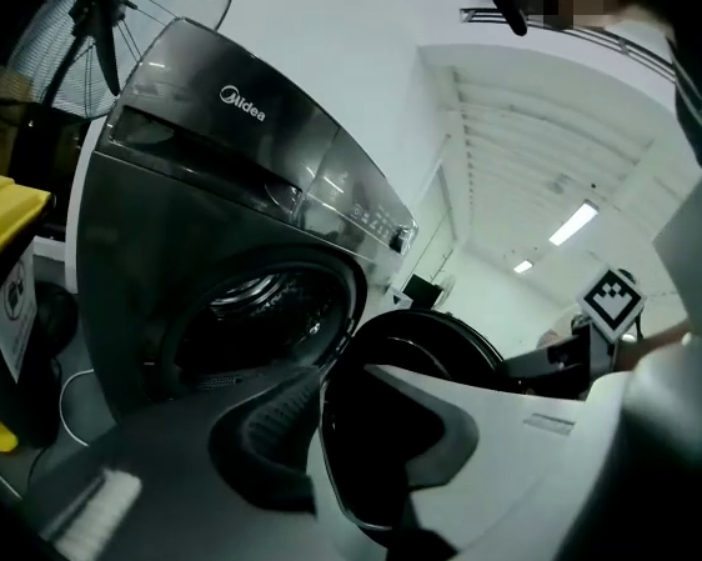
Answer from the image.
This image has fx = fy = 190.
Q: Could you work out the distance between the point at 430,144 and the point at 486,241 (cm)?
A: 395 cm
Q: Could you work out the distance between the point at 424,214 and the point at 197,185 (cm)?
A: 291 cm
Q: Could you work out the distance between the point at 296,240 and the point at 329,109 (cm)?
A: 102 cm
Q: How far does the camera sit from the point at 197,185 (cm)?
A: 12 cm
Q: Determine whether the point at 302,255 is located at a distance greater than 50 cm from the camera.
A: Nope
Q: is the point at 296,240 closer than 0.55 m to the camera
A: Yep
